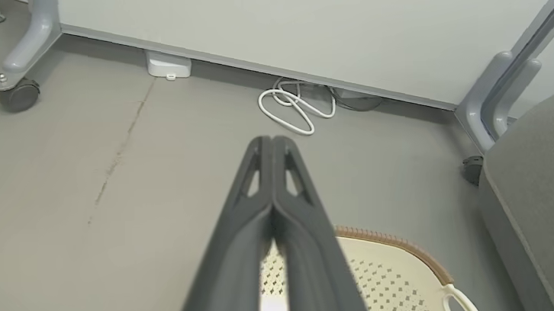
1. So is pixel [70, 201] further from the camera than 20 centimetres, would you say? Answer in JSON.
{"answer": true}
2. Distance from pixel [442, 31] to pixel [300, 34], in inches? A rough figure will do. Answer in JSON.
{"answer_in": 12}
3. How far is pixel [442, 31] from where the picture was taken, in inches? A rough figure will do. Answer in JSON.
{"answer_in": 29}
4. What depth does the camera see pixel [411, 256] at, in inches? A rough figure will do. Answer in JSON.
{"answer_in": 18}
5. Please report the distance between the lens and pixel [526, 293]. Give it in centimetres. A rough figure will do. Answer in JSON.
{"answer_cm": 57}
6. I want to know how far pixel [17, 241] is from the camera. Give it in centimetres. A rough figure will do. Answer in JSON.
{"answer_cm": 51}
